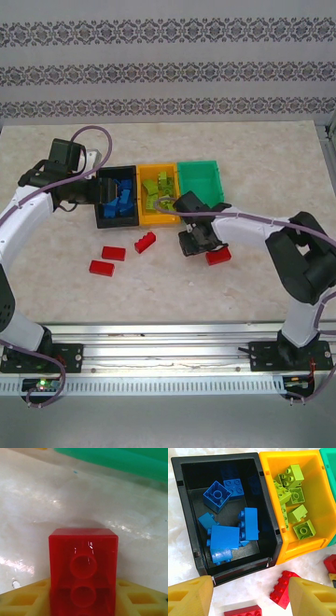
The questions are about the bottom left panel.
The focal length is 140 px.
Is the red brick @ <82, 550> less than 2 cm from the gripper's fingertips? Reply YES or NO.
NO

